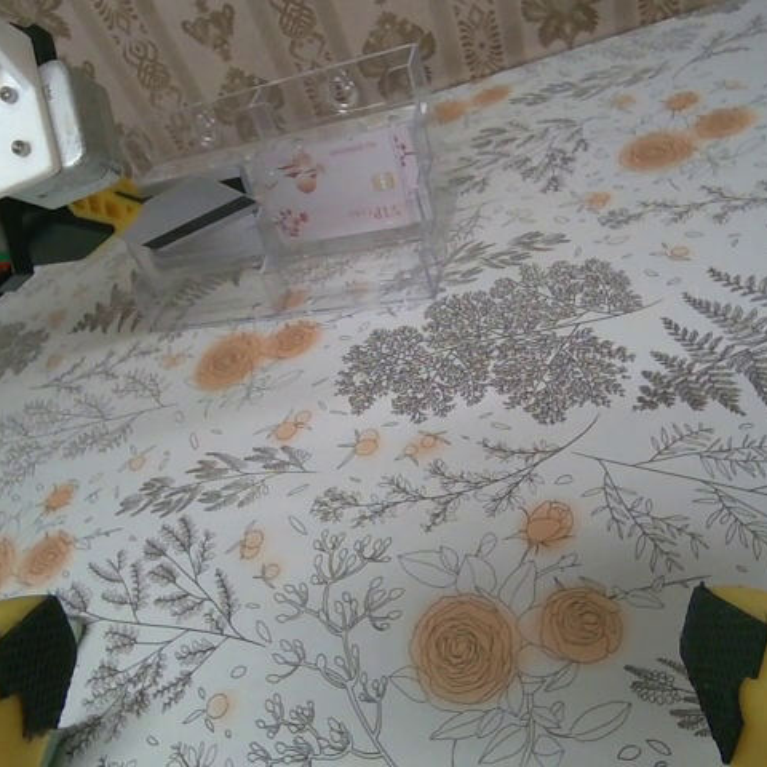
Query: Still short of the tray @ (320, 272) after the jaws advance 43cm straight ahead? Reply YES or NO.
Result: NO
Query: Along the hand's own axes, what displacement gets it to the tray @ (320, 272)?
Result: Move the gripper 3.2cm to the left, 3.3cm down and 32.3cm forward.
